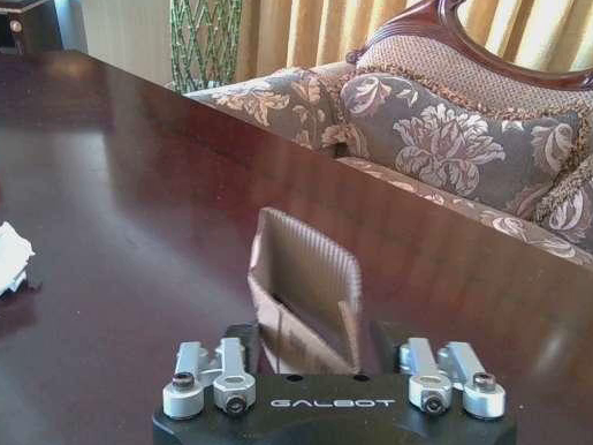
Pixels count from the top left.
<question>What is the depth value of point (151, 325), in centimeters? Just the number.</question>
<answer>23.6</answer>
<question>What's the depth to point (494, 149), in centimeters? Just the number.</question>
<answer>121.3</answer>
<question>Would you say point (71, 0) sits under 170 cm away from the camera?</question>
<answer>no</answer>
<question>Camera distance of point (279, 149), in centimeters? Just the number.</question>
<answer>43.8</answer>
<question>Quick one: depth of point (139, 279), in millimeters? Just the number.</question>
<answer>266</answer>
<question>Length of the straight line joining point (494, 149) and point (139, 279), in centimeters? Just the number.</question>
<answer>115.9</answer>
